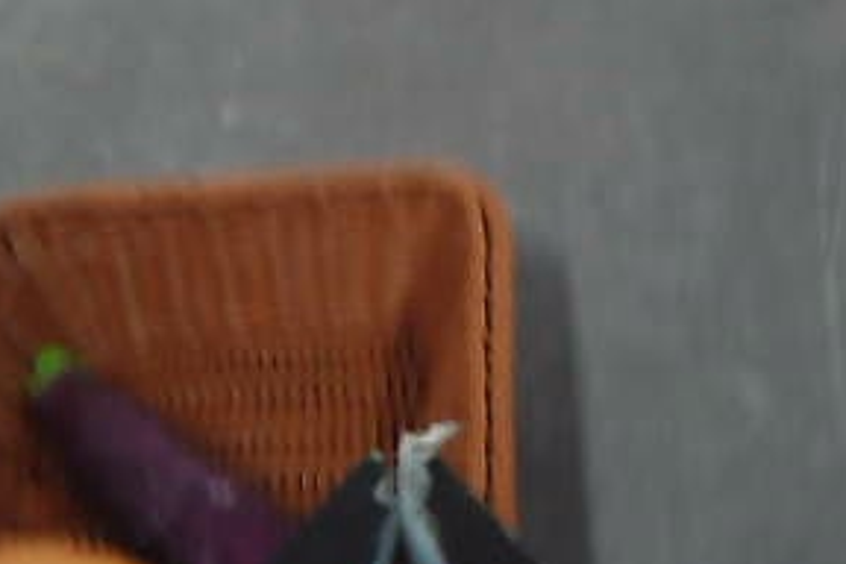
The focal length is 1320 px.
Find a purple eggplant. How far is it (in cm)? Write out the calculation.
Pixel: (207, 527)
Edge pixels: (104, 517), (176, 432)
Size in the image = √((176 - 104)² + (517 - 432)²) = 111 px
Physical size ≈ 3.1 cm
Distance = focal length × physical size / size in the image = 1320 × 3.1 / 111 = 36.9 cm
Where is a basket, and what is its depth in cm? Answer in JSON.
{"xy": [298, 318], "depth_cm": 48.1}
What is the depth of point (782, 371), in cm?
45.6
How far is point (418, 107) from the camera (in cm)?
62.3
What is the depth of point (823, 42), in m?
0.63
